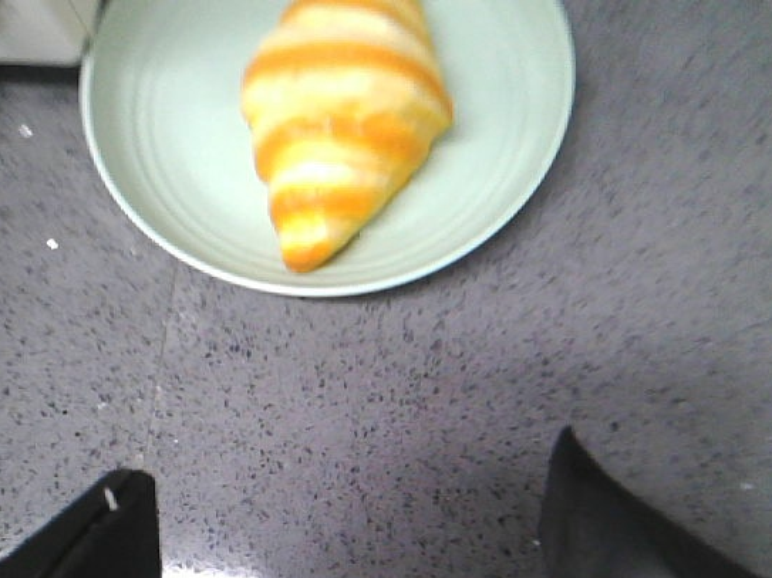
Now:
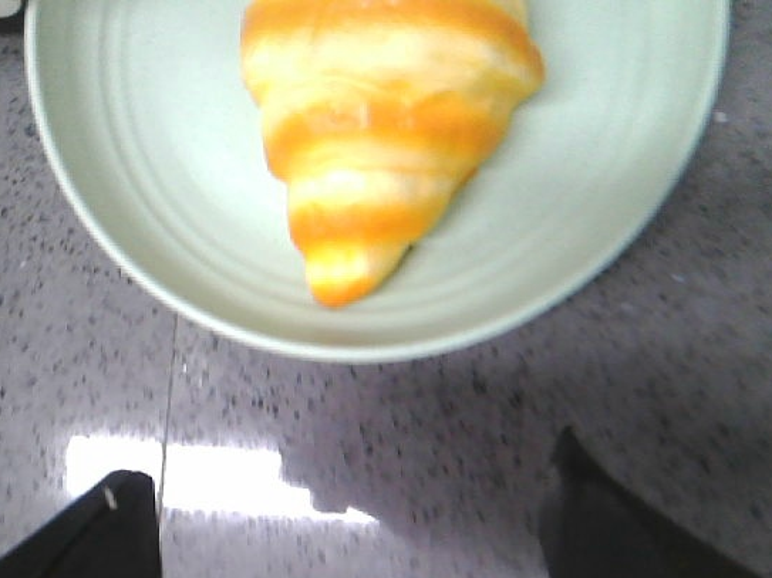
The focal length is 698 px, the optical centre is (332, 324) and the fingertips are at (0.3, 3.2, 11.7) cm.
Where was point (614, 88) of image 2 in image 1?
[504, 133]
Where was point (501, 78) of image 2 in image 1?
[421, 108]
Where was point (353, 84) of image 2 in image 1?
[321, 104]
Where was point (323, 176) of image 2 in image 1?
[297, 167]
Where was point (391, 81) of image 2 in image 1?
[347, 103]
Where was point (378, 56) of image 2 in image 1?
[339, 86]
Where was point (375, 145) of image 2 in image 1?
[335, 146]
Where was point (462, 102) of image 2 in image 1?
[395, 121]
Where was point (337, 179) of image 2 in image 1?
[307, 168]
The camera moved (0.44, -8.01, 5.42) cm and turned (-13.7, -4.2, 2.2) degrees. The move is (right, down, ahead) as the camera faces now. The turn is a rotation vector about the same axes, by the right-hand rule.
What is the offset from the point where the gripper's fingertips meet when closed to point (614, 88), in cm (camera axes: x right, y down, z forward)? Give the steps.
In image 1: (504, 133)
Lens distortion: small
Corrected for the turn = (504, 133) rotated by (13.7, 4.2, -2.2) degrees = (569, -79)
Shift in y = -79 − 88 = -167 px
Pixels from centre = -79 − 324 = -403 px
Depth = (focal length × move down − pixels from centre × move ahead) / shift = (698 × (-8.01) − (-403) × 5.42) / (-167) = (-5590.98 − (-2184.26)) / (-167) = -3406.72 / (-167) = 20.4 cm
Right of the camera = (x − centre x) × depth / focal length = (614 − 332) × 20.4 / 698 = 8.2 cm
Down from the camera = (y − centre y) × depth / focal length = (88 − 324) × 20.4 / 698 = -6.9 cm
Offset = (right, down, depth) − fingertips = (8.2, -6.9, 20.4) − (0.3, 3.2, 11.7) = (7.9, -10.1, 8.7) cm
Would the fingertips close on that exact spot? no
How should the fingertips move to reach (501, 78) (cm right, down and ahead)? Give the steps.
In image 1: (421, 108)
Lens distortion: small
Corrected for the turn = (421, 108) rotated by (13.7, 4.2, -2.2) degrees = (474, -103)
Shift in y = -103 − 78 = -181 px
Pixels from centre = -103 − 324 = -427 px
Depth = (focal length × move down − pixels from centre × move ahead) / shift = (698 × (-8.01) − (-427) × 5.42) / (-181) = (-5590.98 − (-2314.34)) / (-181) = -3276.64 / (-181) = 18.1 cm
Right of the camera = (x − centre x) × depth / focal length = (501 − 332) × 18.1 / 698 = 4.4 cm
Down from the camera = (y − centre y) × depth / focal length = (78 − 324) × 18.1 / 698 = -6.4 cm
Offset = (right, down, depth) − fingertips = (4.4, -6.4, 18.1) − (0.3, 3.2, 11.7) = (4.1, -9.6, 6.4) cm
Would the fingertips close on that exact spot? no
